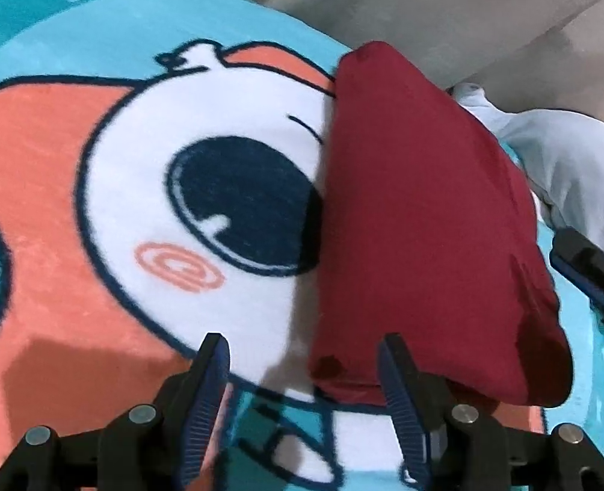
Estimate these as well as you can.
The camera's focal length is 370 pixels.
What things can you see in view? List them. Dark red folded cloth, cartoon-print fabric, pale fabric, black gripper fingers
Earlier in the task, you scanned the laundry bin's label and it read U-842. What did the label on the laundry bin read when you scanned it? The laundry bin's label read U-842.
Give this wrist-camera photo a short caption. Folded red cloth on cartoon-print fabric
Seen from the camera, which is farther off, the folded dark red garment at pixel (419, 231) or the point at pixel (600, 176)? the point at pixel (600, 176)
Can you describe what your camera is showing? A folded dark red cloth lies on a colourful fabric printed with a big-eyed cartoon character, with black gripper fingers in the foreground.
